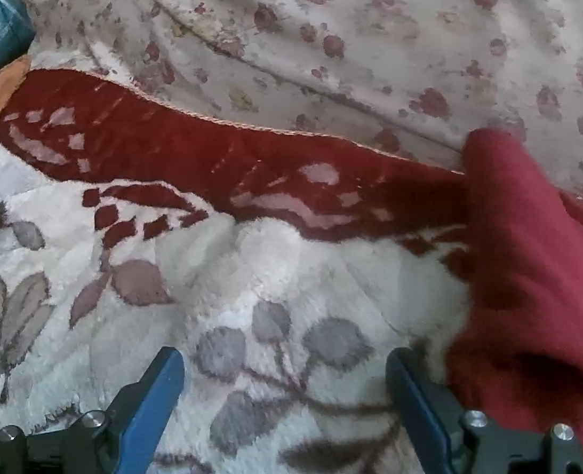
- nearer of the spot at (75,140) and the spot at (208,339): the spot at (208,339)
- the spot at (320,27) z distance from camera: 25 cm
- the spot at (80,257) distance from viewpoint: 21 cm
